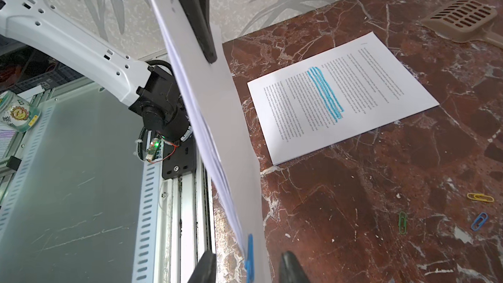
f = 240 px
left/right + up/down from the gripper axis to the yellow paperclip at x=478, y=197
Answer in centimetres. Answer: 31.4cm to the right; 14.0cm down.
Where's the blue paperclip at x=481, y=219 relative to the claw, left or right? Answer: Right.
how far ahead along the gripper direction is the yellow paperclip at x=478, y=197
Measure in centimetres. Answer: About 19.1cm.
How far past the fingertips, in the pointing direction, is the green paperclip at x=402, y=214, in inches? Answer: About 7.5in.
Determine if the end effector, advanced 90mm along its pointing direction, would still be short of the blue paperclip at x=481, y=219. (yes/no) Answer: Yes.
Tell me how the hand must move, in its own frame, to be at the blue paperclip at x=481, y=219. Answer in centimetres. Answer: 30.4cm to the right; 15.5cm down; 16.8cm forward.
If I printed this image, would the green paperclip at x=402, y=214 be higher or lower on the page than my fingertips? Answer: Higher.
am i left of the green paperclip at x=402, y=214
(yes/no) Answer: Yes.
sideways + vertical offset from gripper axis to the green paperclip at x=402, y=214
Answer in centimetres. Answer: 21.9cm to the right; 17.1cm down.
